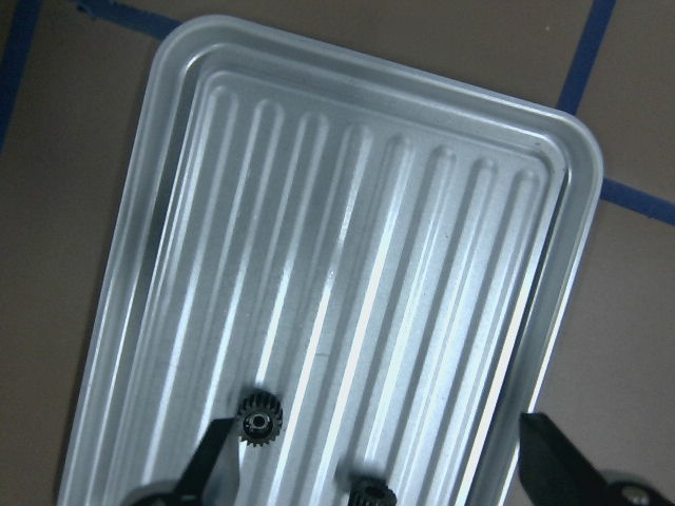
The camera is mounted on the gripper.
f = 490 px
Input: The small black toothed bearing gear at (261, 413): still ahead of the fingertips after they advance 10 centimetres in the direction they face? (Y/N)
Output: N
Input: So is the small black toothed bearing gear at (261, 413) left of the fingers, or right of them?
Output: left
